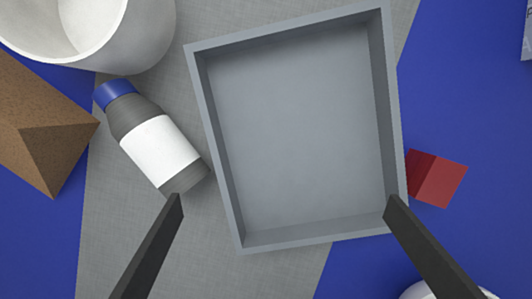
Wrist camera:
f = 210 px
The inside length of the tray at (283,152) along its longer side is 6.3 in.
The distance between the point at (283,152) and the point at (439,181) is 4.7 in.
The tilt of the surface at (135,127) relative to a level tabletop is 18 deg.
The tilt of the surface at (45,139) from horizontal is 90 deg.
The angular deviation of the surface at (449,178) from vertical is 90 deg.
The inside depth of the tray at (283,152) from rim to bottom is 0.9 in.
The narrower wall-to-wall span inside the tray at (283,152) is 5.2 in.
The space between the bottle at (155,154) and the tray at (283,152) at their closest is 0.3 in.
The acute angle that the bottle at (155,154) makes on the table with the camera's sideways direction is 53 deg.
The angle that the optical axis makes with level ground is 79 deg.
